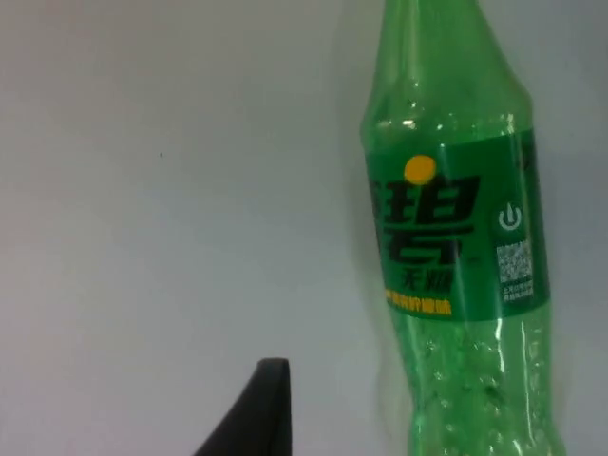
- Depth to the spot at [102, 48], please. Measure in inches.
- The spot at [102, 48] sits about 8.8 in away.
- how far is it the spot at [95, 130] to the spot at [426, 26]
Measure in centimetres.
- Around 13.0 cm.
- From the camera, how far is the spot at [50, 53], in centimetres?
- Close to 22.2 cm.
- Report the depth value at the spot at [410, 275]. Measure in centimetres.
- About 20.2 cm.
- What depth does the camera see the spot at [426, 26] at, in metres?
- It's roughly 0.209 m from the lens.
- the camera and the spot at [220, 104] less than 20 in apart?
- yes
